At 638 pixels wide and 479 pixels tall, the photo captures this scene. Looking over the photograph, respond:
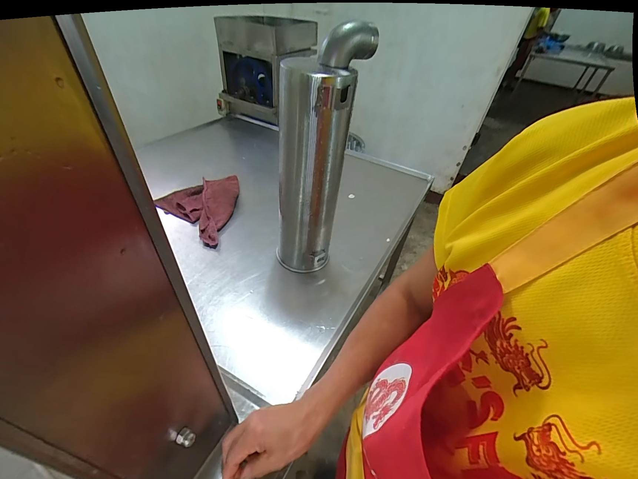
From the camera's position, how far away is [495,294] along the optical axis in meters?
0.193

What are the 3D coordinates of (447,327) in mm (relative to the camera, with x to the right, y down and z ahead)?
(106, 73, 237)

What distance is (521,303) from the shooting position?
179 millimetres

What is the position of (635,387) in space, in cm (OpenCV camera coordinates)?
(13.6, 6.3, 12.2)

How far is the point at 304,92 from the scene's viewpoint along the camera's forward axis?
46.3 centimetres

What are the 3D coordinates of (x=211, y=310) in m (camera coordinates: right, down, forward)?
(-0.246, 0.161, 0.653)

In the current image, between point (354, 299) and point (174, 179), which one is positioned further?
point (174, 179)

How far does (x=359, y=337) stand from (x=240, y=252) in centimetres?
46.4

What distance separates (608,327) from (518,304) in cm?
4.4

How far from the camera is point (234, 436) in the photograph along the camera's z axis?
395 millimetres

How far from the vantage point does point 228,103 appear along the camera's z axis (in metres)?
1.471

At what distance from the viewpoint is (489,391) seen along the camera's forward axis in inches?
7.89

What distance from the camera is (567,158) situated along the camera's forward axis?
7.61 inches

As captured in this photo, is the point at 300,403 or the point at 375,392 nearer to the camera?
the point at 375,392

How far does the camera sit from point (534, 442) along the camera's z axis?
0.484ft

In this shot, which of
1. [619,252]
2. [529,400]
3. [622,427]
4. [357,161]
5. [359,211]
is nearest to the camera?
[622,427]

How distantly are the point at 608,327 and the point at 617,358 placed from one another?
14 mm

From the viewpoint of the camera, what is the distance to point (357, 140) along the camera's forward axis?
89.01 inches

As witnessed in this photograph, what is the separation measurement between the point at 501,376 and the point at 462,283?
0.216 feet

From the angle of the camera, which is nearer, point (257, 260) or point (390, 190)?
point (257, 260)

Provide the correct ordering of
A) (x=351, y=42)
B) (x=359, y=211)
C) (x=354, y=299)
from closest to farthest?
(x=351, y=42) → (x=354, y=299) → (x=359, y=211)

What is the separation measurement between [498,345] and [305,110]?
456 millimetres

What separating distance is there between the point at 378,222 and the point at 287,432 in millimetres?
801
